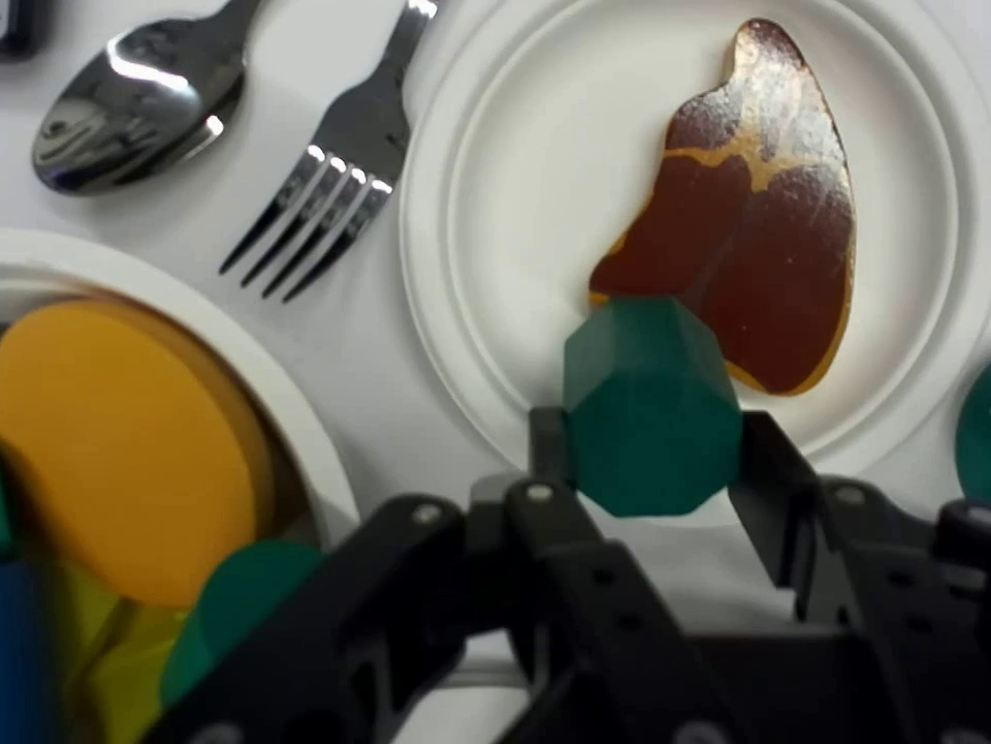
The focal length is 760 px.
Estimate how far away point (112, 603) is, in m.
0.180
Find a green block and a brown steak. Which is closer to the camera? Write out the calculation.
Green block: pixel (652, 409), depth ≈ 15.3 cm
Brown steak: pixel (735, 244), depth ≈ 19.0 cm
Compare the depths: 15.3 < 19.0
Answer: green block
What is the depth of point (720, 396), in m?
0.153
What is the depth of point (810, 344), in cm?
19.1
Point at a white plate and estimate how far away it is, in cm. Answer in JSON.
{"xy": [574, 73], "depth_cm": 19.6}
